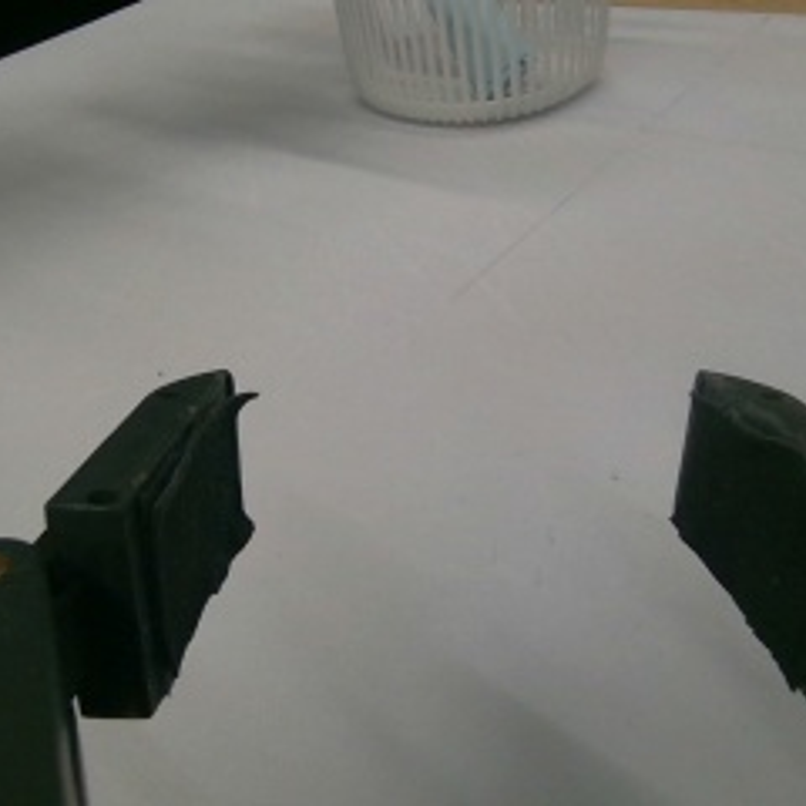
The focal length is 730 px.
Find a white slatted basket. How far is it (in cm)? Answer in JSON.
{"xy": [455, 58], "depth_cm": 30.0}
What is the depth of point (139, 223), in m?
0.306
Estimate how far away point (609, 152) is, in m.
0.287
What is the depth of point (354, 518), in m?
0.172
